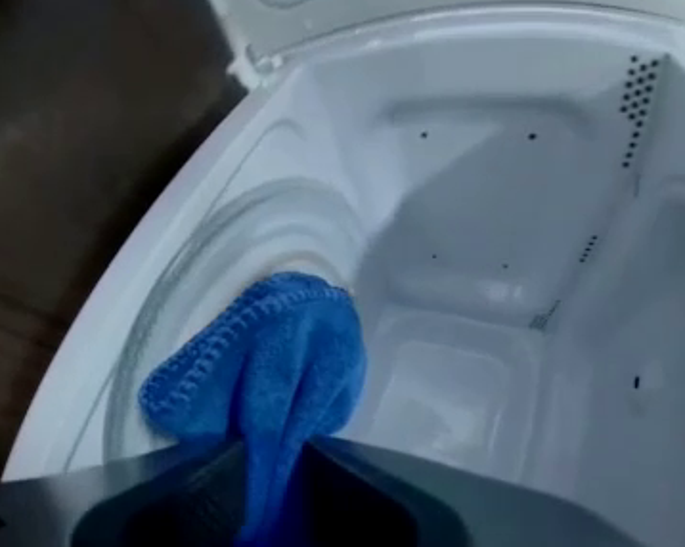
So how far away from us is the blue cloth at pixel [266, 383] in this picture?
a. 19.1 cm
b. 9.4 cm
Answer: b
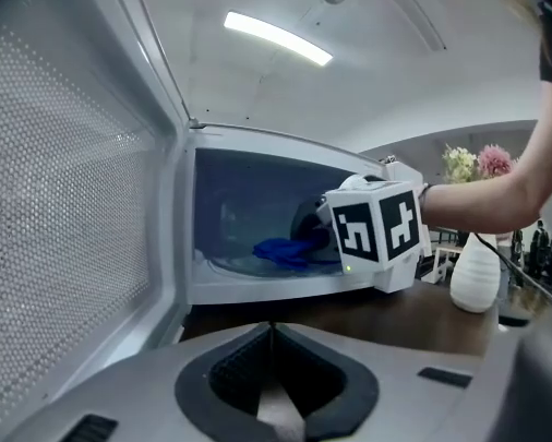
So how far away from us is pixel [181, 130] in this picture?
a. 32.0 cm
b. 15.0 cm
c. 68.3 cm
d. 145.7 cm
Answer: b
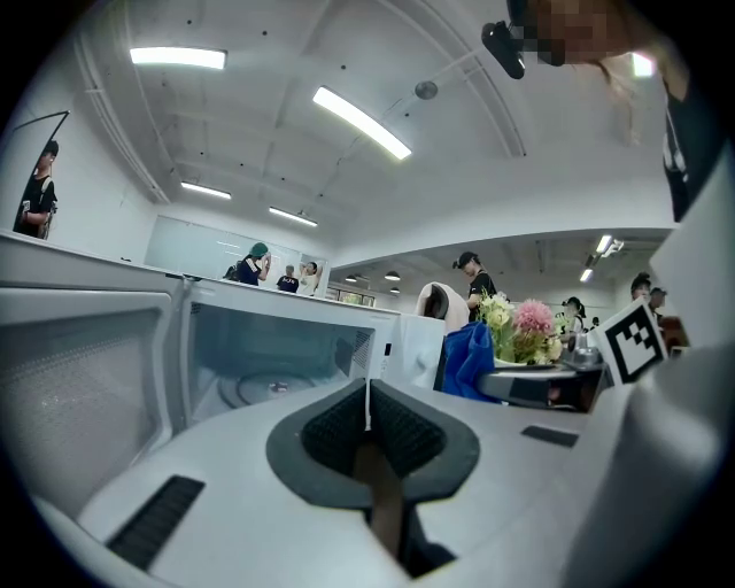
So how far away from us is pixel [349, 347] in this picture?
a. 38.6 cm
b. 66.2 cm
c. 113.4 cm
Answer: a
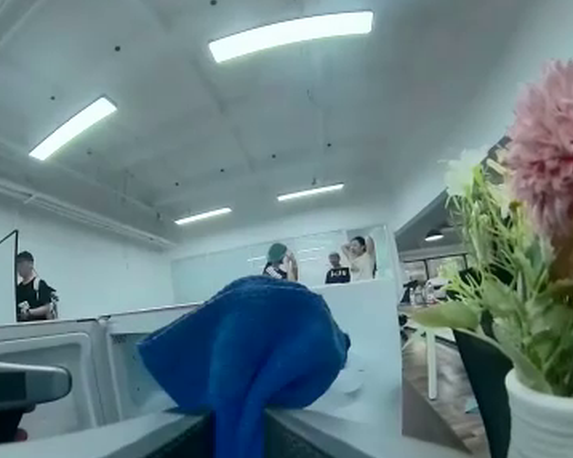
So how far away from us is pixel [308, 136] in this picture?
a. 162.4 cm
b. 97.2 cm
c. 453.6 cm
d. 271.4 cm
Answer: c
